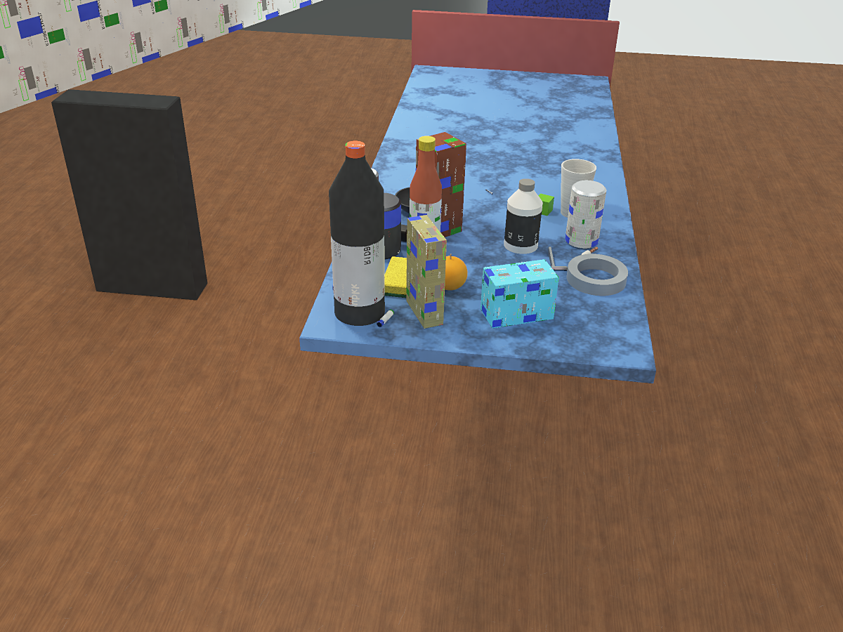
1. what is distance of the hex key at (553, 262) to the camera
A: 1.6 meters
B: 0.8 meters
A
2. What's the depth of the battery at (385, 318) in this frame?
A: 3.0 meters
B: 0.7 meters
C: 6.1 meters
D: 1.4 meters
D
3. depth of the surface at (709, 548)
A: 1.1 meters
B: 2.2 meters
B
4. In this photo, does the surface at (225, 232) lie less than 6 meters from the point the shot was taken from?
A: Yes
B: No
A
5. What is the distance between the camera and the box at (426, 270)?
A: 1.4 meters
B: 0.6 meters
A
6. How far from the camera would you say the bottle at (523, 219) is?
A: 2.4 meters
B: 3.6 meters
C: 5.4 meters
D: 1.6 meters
D
